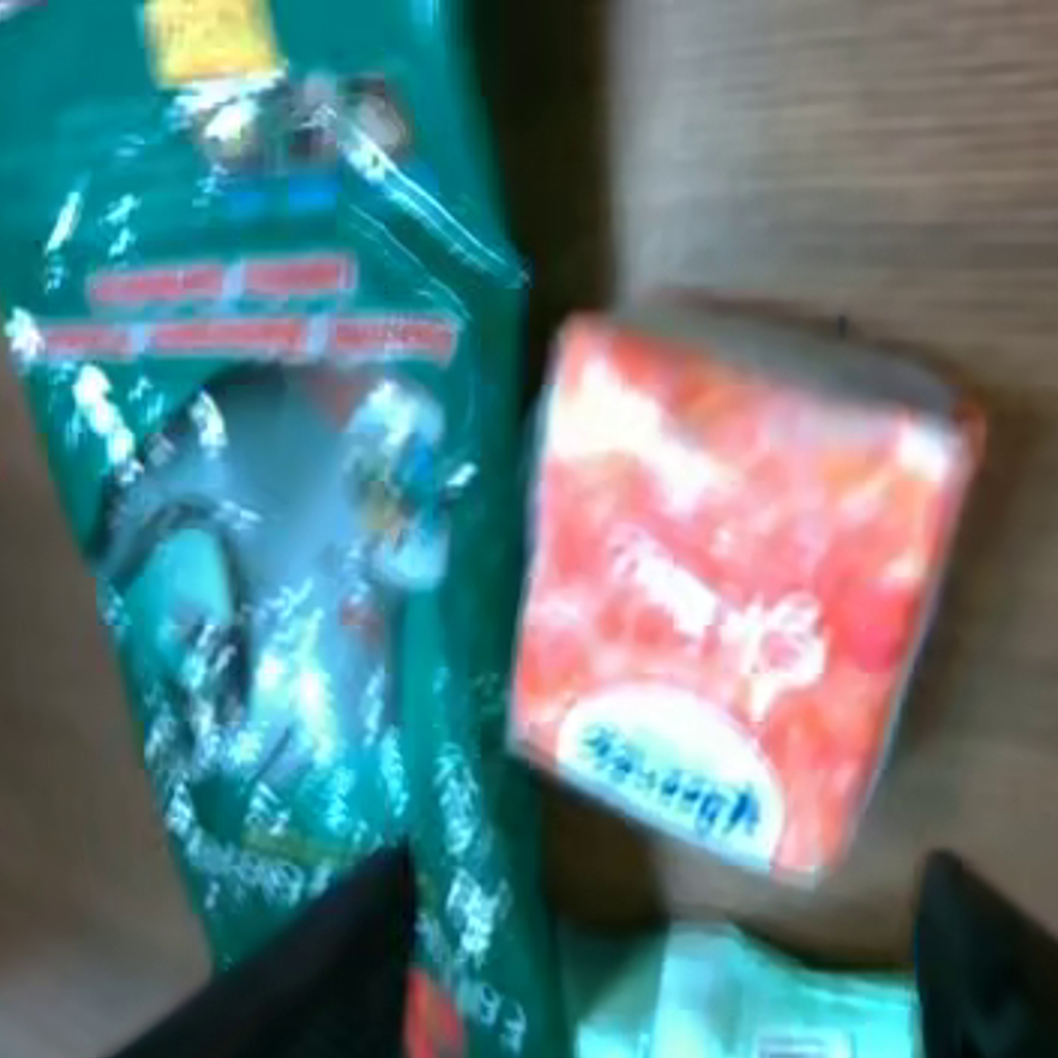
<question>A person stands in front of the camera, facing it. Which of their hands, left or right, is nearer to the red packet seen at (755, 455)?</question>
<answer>left</answer>
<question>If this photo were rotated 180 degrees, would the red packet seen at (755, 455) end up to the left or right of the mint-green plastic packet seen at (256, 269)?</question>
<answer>left</answer>
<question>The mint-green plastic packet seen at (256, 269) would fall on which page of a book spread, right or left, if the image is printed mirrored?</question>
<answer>right</answer>
